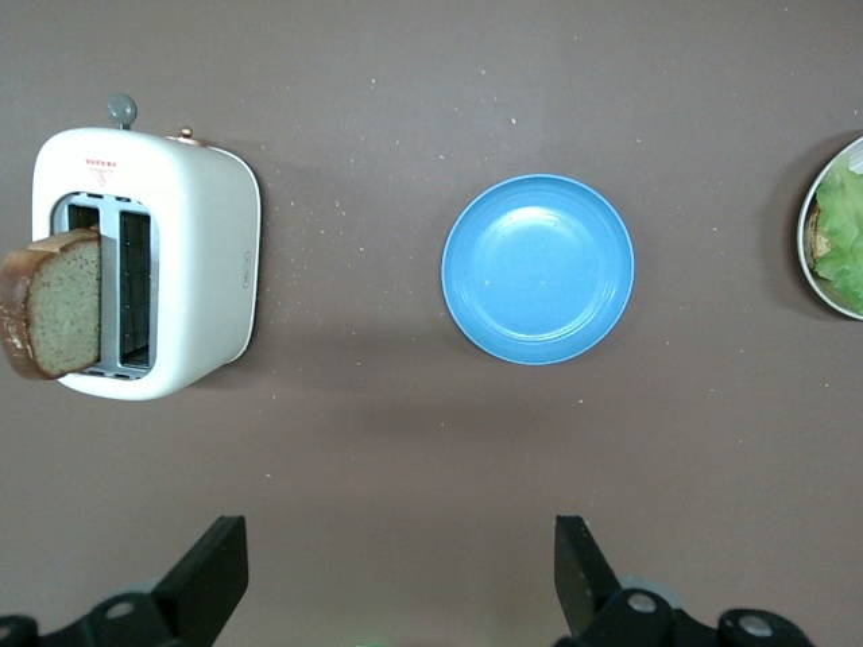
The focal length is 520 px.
Tool tip up/down in camera frame to the top bread slice seen at (49, 279): Up.
Tool tip up/down in camera frame to the blue plate seen at (537, 270): Up.
Tool tip up/down in camera frame to the toaster seen at (171, 202): Up.
gripper lateral delta to the blue plate seen at (537, 270): Right by 0.118 m.
gripper approach distance the toaster seen at (171, 202): 0.255 m.
side offset from the gripper to the top bread slice seen at (49, 279): Left by 0.265 m.
TCP to the top bread slice seen at (49, 279) along tool axis: 0.211 m.
